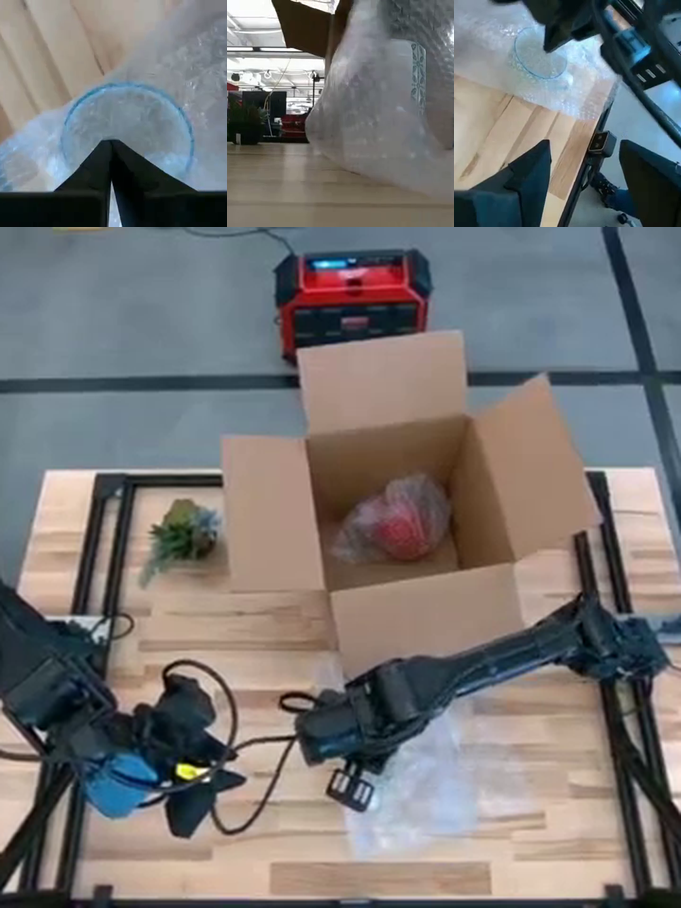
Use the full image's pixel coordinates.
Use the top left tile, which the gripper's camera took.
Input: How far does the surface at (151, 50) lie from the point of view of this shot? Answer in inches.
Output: Estimated at 8.6 inches.
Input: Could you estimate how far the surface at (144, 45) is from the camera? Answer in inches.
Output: 8.6 inches.
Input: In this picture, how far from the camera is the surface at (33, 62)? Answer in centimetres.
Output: I'd estimate 23.0 centimetres.
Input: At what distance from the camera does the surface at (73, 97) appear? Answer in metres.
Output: Maybe 0.238 metres.
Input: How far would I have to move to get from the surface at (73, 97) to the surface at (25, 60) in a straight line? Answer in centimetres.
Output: Straight line: 7.2 centimetres.
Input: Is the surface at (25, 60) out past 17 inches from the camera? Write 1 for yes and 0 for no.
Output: 0
